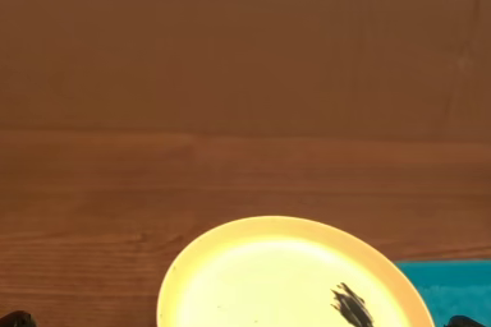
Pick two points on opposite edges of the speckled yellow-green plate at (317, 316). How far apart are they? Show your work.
Physical size ~ 18.3 cm
Endpoints: (157, 316), (430, 316)
Apparent size = 430 - 157 = 273 px
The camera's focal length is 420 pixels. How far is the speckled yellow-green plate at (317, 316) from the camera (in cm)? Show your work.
Distance from the camera = focal length * physical size / apparent size = 420 * 18.3 / 273 = 28.2 cm
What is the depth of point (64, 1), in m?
0.524
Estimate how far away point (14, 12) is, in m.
0.529
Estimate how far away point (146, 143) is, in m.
0.570
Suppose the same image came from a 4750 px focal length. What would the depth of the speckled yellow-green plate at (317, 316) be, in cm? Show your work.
Distance from the camera = focal length * physical size / apparent size = 4750 * 18.3 / 273 = 318.4 cm
